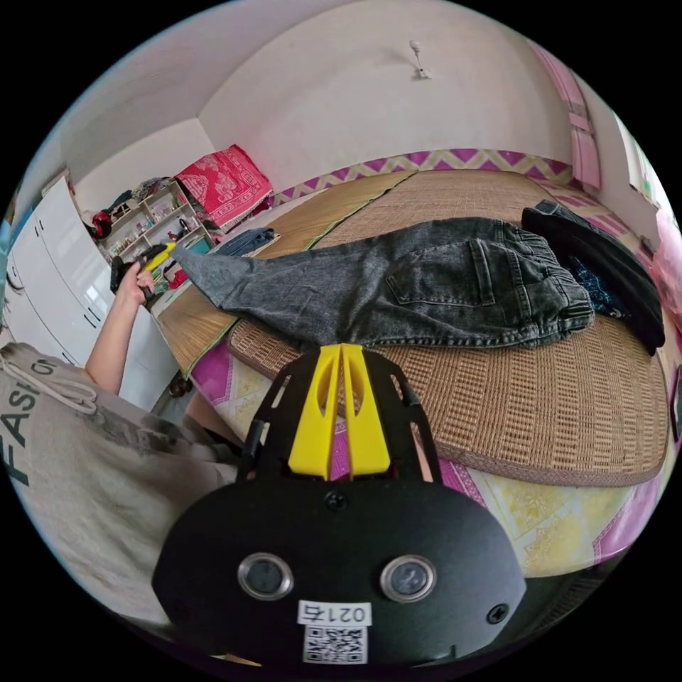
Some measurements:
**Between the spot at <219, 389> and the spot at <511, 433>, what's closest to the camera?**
spot at <511, 433>

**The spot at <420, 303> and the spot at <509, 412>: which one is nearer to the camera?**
spot at <509, 412>

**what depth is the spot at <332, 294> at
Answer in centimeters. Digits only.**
56.9

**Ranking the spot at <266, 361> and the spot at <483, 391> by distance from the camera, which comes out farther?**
spot at <266, 361>

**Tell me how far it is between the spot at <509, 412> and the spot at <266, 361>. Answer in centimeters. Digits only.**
53.9

